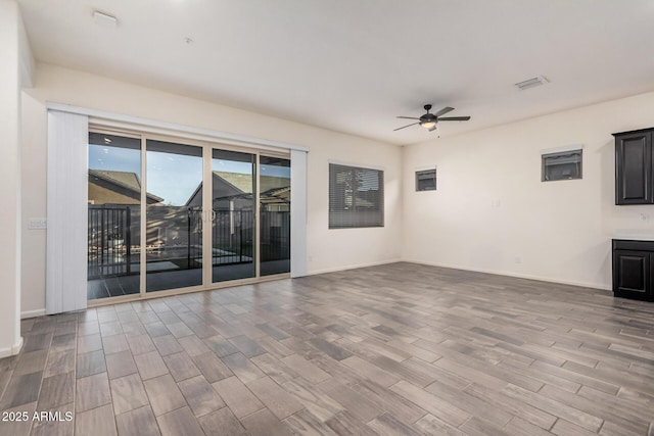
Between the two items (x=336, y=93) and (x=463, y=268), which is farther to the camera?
(x=463, y=268)

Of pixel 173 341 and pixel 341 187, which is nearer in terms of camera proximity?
pixel 173 341

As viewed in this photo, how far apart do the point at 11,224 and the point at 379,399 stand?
3220 mm

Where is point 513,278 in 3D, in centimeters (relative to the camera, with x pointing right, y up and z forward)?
(352, -114, 565)

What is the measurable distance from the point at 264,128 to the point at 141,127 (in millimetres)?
1915

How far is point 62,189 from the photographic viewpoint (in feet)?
11.9

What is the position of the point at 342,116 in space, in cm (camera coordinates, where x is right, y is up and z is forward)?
(29, 186, 550)

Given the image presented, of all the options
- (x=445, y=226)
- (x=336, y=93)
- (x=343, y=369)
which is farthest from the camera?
(x=445, y=226)

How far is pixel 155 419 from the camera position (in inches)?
67.4

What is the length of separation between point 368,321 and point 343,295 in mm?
1116

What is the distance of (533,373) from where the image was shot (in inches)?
87.2

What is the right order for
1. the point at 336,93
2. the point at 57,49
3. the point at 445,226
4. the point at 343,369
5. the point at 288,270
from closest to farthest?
the point at 343,369 → the point at 57,49 → the point at 336,93 → the point at 288,270 → the point at 445,226

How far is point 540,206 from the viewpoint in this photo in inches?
215

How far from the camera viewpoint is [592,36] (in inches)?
118

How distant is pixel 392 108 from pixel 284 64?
2180 mm

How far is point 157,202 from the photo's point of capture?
444 centimetres

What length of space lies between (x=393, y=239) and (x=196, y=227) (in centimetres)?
478

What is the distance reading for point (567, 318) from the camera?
11.2ft

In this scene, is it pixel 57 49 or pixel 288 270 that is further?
pixel 288 270

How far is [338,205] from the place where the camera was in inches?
259

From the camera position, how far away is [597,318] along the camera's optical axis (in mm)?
3426

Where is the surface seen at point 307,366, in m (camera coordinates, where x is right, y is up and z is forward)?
(-0.15, -1.15, 2.33)

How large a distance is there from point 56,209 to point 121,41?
6.91 ft
